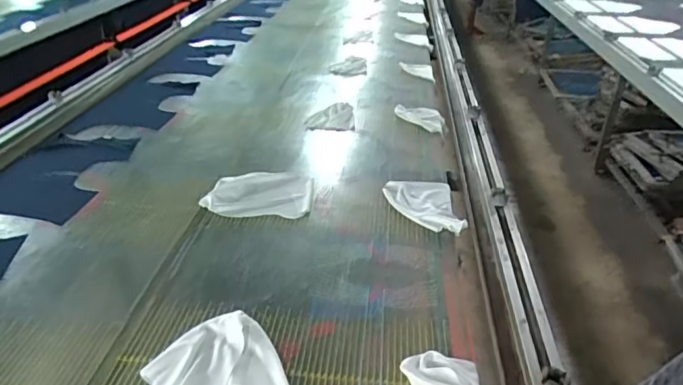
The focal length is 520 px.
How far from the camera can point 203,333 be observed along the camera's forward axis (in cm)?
80.8

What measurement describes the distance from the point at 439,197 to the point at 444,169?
0.220 metres

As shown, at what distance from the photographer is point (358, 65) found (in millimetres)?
2102

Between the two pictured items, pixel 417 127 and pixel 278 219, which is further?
pixel 417 127

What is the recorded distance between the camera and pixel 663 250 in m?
2.218

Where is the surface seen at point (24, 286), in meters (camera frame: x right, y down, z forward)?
(-0.529, 0.157, 0.867)

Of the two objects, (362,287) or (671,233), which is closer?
(362,287)

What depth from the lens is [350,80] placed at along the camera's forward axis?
1.913 m

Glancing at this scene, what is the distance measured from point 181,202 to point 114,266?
243 mm

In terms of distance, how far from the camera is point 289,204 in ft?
3.823

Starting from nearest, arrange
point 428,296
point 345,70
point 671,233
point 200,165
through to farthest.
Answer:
point 428,296, point 200,165, point 345,70, point 671,233

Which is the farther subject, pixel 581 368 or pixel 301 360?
pixel 581 368

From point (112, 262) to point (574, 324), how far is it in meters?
1.682

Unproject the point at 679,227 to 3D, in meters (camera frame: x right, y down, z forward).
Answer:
(1.464, 0.153, 2.251)

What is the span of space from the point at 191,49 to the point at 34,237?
4.228ft

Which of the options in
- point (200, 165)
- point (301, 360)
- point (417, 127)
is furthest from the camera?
point (417, 127)

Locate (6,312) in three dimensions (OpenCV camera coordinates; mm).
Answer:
(-540, 194, 838)

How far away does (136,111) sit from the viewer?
61.14 inches

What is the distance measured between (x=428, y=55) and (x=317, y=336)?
207.2cm

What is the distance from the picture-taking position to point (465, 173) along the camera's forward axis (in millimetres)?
1465

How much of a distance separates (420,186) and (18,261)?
0.852 metres

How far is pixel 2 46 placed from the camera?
212.2cm

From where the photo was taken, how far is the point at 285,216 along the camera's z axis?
1.126 m
